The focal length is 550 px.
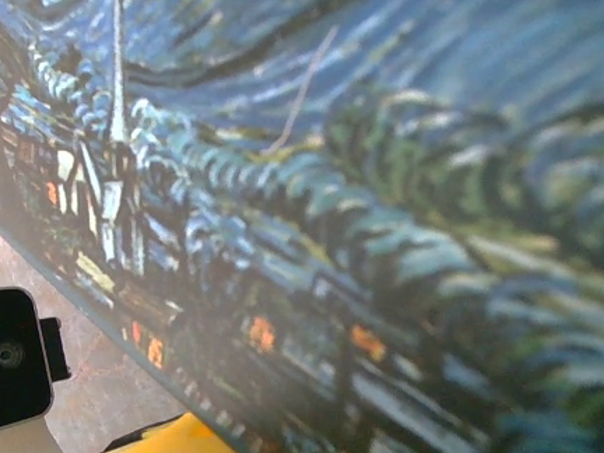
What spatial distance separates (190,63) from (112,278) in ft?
0.116

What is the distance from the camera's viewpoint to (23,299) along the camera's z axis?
174 mm

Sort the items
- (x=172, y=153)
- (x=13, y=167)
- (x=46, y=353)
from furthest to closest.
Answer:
1. (x=46, y=353)
2. (x=13, y=167)
3. (x=172, y=153)

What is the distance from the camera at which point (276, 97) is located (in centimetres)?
5.1

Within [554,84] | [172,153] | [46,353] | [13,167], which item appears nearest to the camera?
[554,84]

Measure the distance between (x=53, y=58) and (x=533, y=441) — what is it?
71 millimetres

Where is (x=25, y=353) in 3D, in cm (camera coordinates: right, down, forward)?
(-8.9, 4.1, 16.9)

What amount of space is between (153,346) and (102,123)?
0.101 ft

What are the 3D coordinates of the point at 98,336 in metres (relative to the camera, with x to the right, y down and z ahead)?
(-0.093, 0.050, 0.243)

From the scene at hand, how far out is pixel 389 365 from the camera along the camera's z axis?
49mm

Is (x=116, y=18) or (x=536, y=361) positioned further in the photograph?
(x=116, y=18)

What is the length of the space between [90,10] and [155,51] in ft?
0.043

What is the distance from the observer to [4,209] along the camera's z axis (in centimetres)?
9.7

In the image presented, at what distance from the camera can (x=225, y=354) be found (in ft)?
0.209

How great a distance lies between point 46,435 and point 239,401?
5.72 inches

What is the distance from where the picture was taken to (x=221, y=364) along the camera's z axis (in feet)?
0.213

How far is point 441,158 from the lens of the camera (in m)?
0.043

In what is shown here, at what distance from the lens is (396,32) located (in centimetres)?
4.3

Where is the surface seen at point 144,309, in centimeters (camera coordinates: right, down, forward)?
(-2.1, 1.1, 7.3)

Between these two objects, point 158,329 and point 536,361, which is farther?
point 158,329

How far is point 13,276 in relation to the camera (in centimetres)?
31.1

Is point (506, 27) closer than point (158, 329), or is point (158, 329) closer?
point (506, 27)
